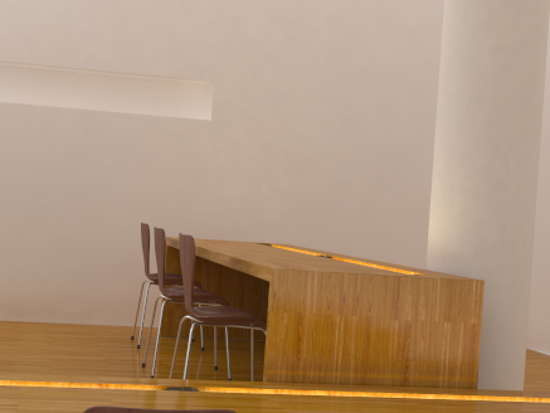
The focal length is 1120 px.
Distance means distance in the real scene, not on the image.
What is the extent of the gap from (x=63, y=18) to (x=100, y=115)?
2.15 feet

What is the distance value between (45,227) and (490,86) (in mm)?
3676

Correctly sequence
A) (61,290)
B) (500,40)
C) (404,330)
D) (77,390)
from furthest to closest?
(61,290) → (500,40) → (404,330) → (77,390)

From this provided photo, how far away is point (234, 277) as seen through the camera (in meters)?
6.90

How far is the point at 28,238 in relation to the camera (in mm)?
7142

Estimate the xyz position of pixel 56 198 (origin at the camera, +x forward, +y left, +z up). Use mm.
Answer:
(7176, 1403, 52)

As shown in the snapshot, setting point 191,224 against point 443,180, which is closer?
point 443,180

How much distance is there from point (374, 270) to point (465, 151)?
0.65 metres

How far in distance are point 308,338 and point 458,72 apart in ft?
4.38

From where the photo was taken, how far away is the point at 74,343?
623cm

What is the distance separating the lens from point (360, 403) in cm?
340

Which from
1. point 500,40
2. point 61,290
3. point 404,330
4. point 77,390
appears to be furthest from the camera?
point 61,290

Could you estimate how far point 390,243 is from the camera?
7646 mm

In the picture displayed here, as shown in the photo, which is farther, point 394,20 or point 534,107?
point 394,20

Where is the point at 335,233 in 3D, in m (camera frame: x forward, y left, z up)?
(7.56, -0.41, -0.18)

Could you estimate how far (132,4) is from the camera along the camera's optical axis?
23.9 feet

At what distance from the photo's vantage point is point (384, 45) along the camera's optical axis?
7628 mm

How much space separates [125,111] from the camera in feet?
24.6

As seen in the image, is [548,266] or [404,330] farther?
[548,266]

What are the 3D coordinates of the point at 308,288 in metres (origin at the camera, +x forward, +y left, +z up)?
(3.77, -0.12, -0.28)

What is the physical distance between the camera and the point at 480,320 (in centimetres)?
390

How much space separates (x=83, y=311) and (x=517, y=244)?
3.62 metres

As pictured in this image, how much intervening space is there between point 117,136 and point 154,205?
1.66ft
